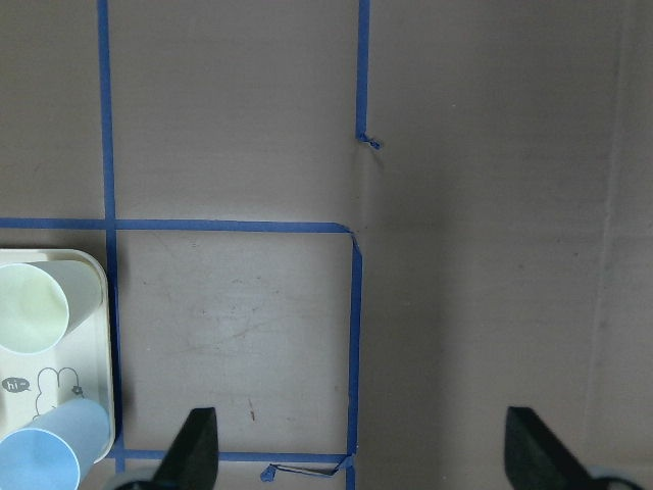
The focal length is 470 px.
**If the robot collected items in top-down order as shown in the photo, which of the blue cup at (47,460) or the green cup at (32,307) would be collected earlier?**
The green cup

**Sorting the image centre and the green cup at (32,307) by x descending, which comes first, the centre or the object?**
The centre

